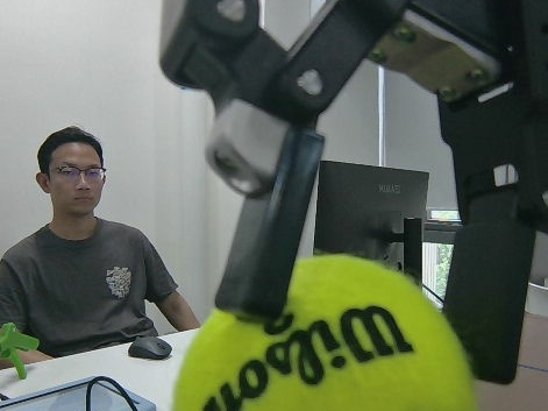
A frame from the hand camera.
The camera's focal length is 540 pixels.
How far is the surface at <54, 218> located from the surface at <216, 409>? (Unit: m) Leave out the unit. 1.703
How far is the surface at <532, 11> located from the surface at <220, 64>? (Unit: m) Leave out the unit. 0.078
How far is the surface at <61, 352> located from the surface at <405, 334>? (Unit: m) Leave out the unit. 1.656
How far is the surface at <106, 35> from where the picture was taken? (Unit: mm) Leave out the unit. 2468
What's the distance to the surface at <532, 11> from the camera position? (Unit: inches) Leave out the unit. 5.0
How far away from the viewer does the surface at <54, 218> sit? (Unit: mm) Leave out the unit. 1669
